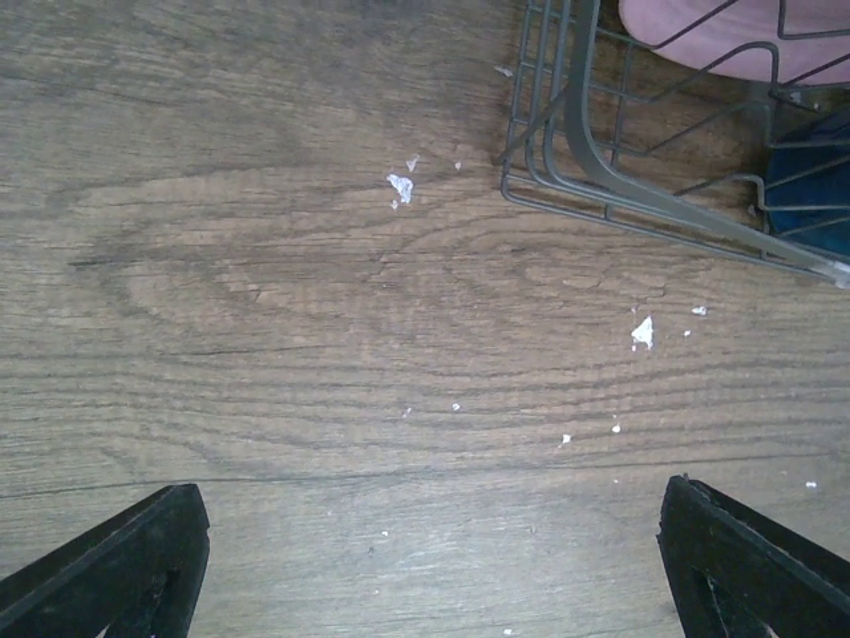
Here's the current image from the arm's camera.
fingertip distance (the dish rack at <632, 140>):
0.276 metres
the pink plate at <656, 27> along-axis offset from fingertips:
0.220 metres
Up or down in image to aim the fingers at the pink plate at <656, 27>:
Up
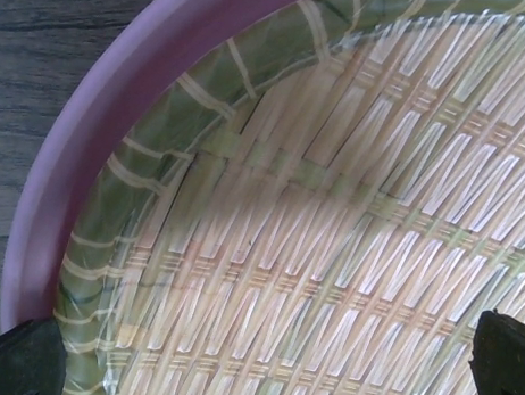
fingertip distance (the woven plate at <390, 164>):
0.056 metres
